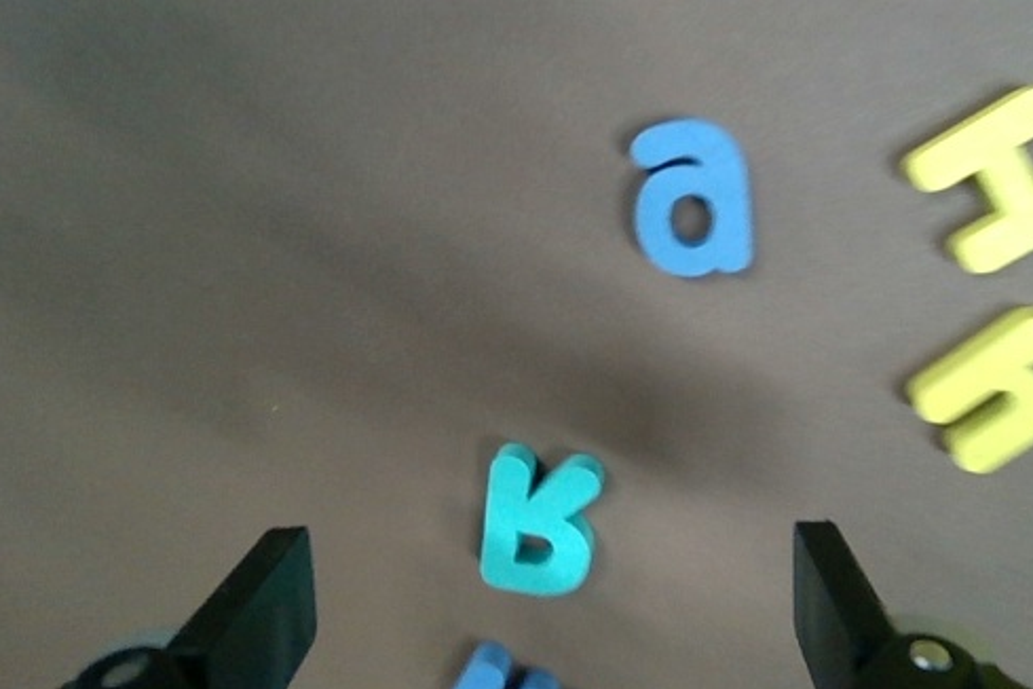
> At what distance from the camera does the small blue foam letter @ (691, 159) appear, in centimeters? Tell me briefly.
In this image, the depth of the small blue foam letter @ (691, 159) is roughly 18 centimeters.
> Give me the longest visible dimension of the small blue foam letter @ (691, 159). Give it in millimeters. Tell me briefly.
The longest visible dimension of the small blue foam letter @ (691, 159) is 33 millimeters.
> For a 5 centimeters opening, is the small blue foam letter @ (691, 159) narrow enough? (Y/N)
Y.
